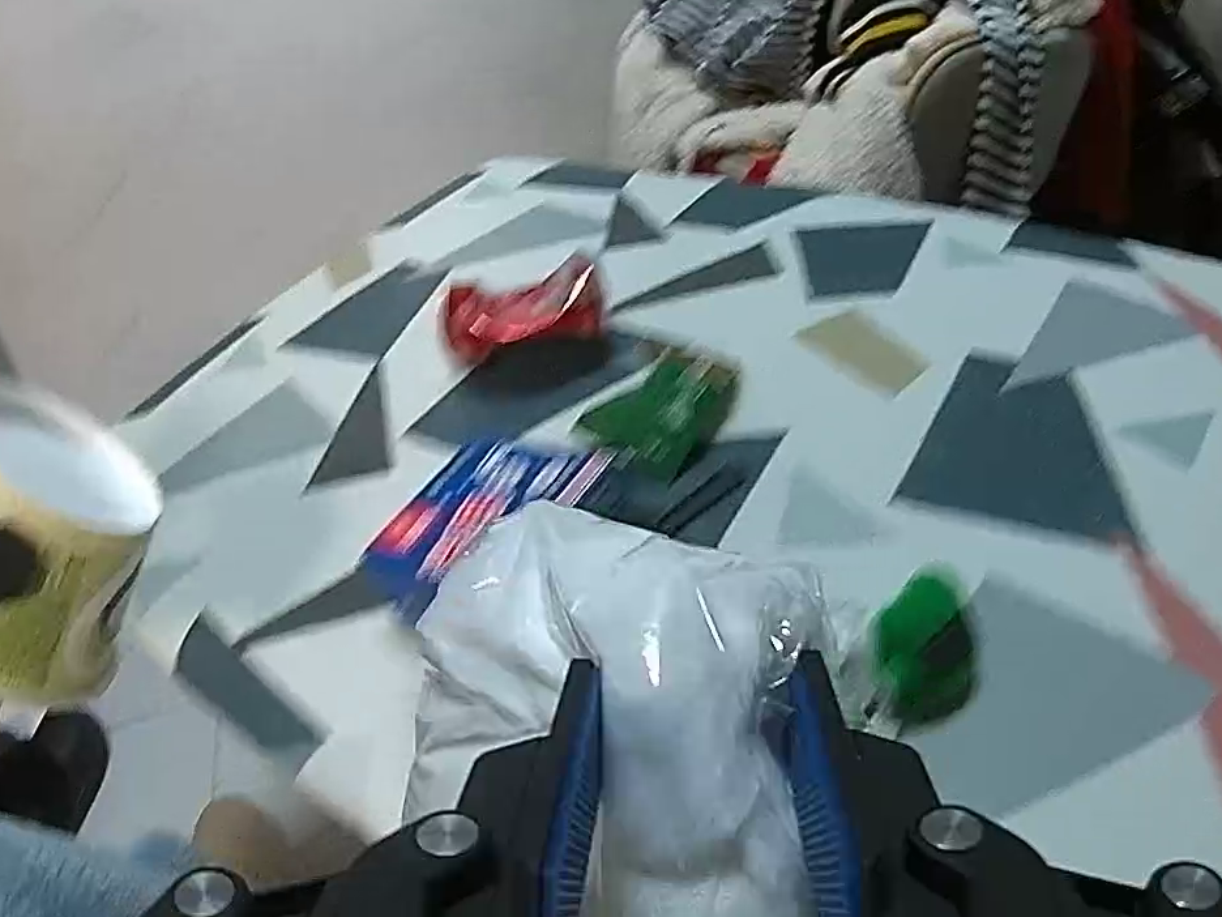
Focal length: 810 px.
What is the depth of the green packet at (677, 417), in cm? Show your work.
Real size ≈ 4.4 cm
Edges: (641, 383), (706, 446)
Apparent size = sqrt((706 - 641)^2 + (446 - 383)^2) = 91 px
Distance = focal length * real size / apparent size = 810 * 4.4 / 91 = 39.2 cm
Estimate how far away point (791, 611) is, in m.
0.12
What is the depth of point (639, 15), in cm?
101.4
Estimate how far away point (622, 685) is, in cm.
11.8
